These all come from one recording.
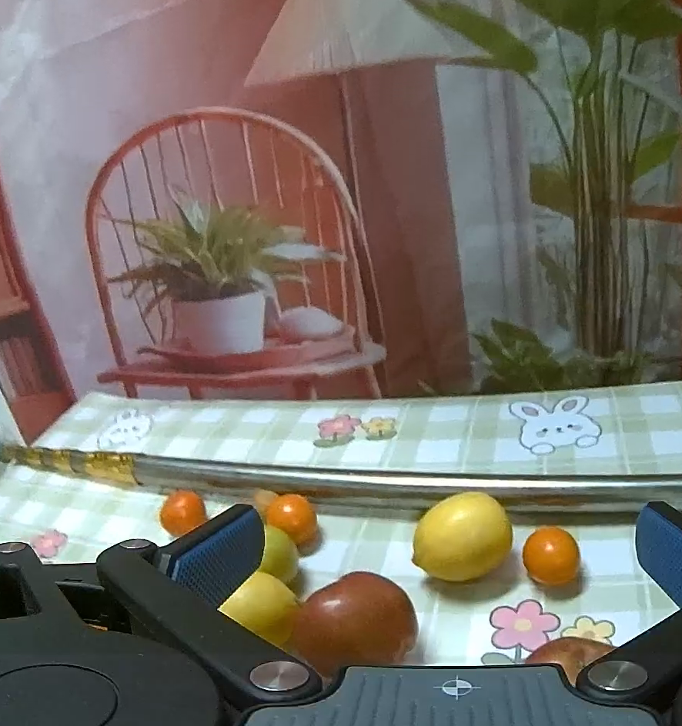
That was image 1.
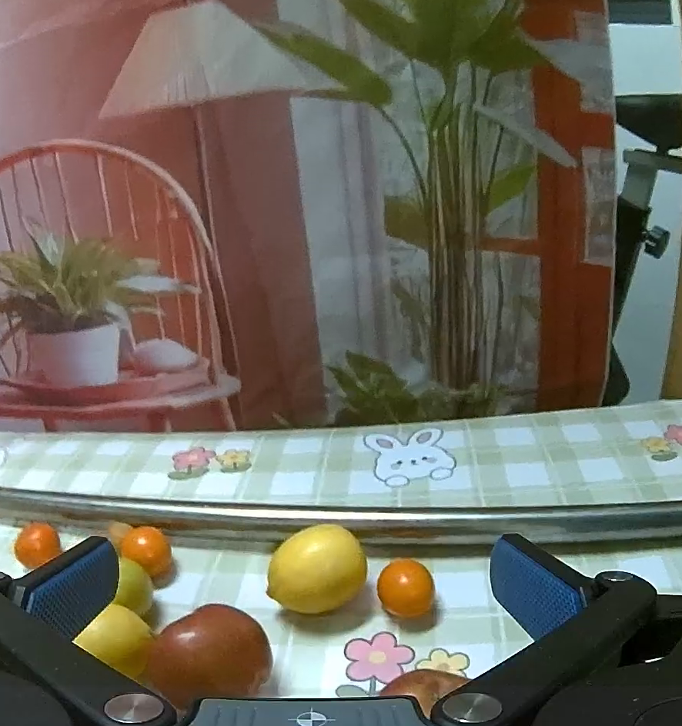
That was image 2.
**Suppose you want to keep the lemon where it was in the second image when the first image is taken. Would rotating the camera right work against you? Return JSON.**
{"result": "no"}

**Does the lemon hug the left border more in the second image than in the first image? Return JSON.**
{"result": "yes"}

